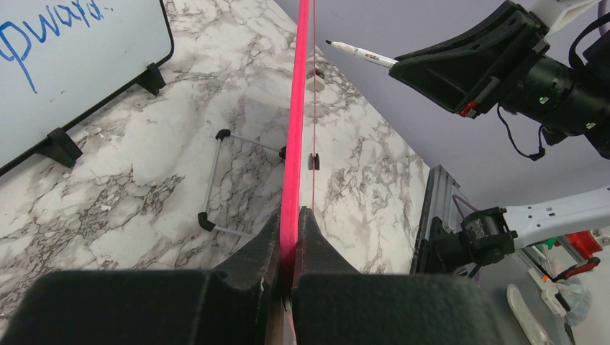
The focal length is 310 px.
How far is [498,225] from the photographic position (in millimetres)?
531

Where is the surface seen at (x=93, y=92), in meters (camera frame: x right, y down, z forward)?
(-0.225, -0.088, 0.322)

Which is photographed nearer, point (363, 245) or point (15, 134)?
point (15, 134)

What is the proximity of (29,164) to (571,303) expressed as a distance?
4.118ft

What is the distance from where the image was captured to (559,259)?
926 mm

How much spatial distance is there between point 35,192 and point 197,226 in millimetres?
149

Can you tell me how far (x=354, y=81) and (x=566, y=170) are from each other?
0.563 metres

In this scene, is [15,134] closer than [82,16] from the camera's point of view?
Yes

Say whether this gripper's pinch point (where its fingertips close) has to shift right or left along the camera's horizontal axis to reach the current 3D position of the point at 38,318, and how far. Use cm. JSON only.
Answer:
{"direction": "left", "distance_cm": 2.0}

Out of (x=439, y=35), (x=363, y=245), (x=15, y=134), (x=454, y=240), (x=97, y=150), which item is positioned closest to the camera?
(x=15, y=134)

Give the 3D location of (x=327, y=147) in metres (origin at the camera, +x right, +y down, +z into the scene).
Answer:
(0.037, -0.054, 0.592)

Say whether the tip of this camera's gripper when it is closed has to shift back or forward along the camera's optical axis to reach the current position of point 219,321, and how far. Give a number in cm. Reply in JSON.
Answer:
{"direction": "back", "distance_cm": 11.3}

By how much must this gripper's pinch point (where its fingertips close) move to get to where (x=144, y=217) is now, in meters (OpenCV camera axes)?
(-0.165, 0.025, 0.176)

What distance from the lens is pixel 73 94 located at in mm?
299

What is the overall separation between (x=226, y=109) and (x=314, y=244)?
0.421m

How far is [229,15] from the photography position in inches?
24.10

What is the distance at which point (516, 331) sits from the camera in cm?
67.5

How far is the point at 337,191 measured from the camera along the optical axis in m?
0.545

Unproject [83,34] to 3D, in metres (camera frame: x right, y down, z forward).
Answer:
(-0.215, -0.135, 0.293)

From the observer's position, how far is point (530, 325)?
2.292 ft

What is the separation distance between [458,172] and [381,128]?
0.269 meters

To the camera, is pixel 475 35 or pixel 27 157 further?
pixel 475 35

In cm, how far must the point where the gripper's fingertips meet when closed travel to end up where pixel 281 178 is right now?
33.1

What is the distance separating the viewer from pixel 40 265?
0.838 feet

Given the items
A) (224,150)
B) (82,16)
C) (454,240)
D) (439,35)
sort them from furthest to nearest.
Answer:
(439,35) > (454,240) > (224,150) > (82,16)

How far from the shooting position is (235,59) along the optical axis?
555mm

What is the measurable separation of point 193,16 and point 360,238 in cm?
48.4
